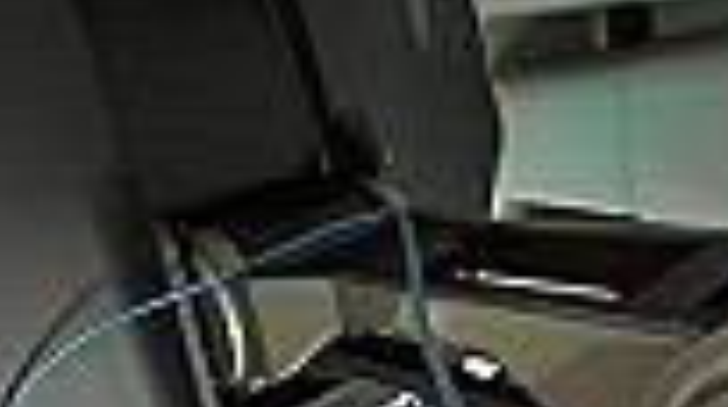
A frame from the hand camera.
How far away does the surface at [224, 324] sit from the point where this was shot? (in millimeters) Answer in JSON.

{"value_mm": 447}

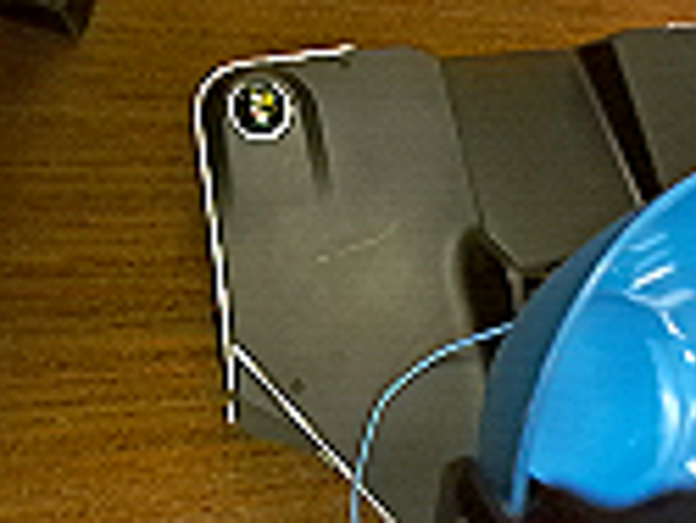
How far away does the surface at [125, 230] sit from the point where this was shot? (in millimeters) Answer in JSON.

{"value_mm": 688}

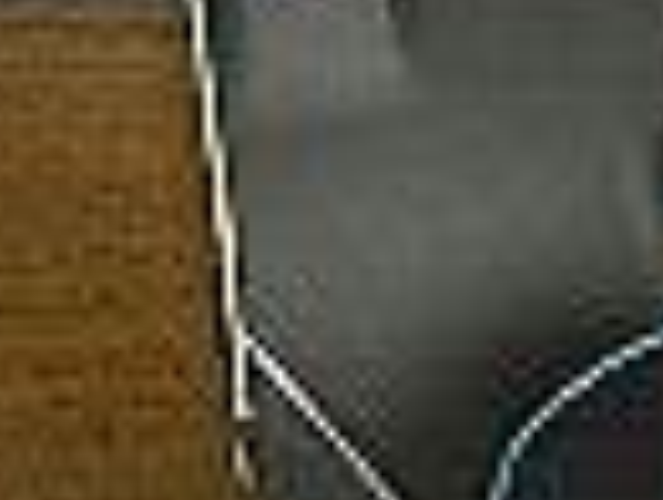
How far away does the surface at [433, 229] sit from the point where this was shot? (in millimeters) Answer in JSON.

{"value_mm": 420}

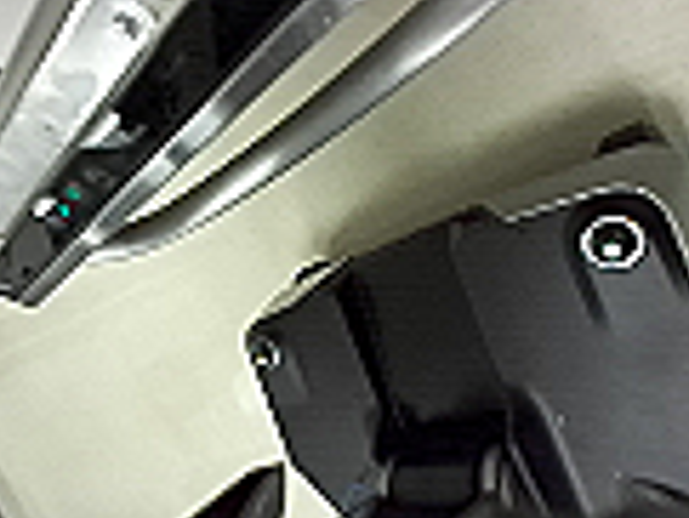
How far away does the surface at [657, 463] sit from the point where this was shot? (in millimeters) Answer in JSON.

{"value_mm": 526}

